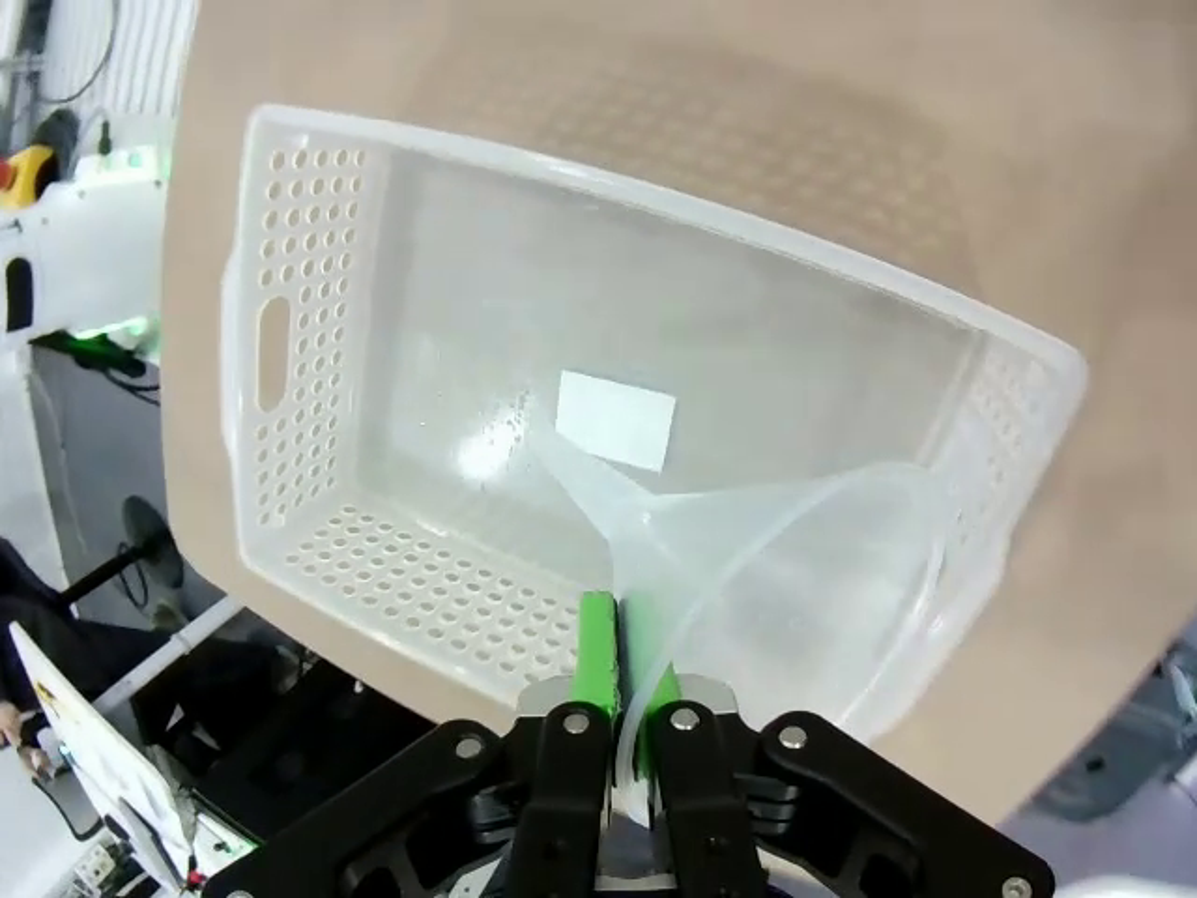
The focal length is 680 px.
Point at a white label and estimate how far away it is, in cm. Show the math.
Position in the image: (614, 418)
Opposite edges: (558, 408), (667, 434)
Size in pixels = sqrt((667 - 558)^2 + (434 - 408)^2) = 112 px
Actual size: about 4.9 cm
Depth = focal length * actual size / size in pixels = 680 * 4.9 / 112 = 29.8 cm
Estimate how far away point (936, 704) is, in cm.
29.3
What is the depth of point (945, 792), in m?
0.315
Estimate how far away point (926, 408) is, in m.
0.241
